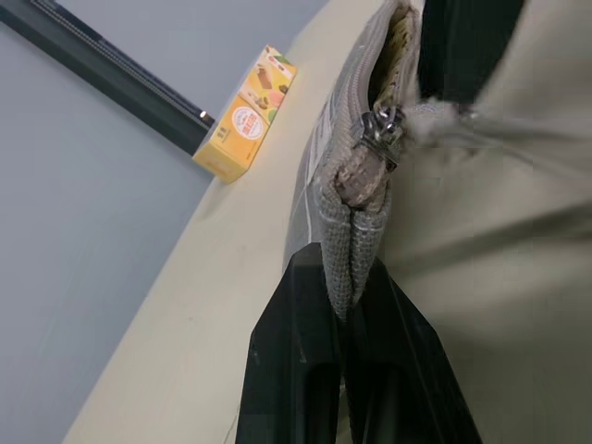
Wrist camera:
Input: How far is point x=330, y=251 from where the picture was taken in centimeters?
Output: 6 centimeters
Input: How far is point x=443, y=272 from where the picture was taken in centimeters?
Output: 12 centimeters
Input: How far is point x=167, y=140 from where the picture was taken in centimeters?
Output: 90 centimeters
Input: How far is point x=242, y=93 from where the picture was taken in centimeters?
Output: 49 centimeters
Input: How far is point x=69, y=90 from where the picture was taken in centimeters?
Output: 80 centimeters
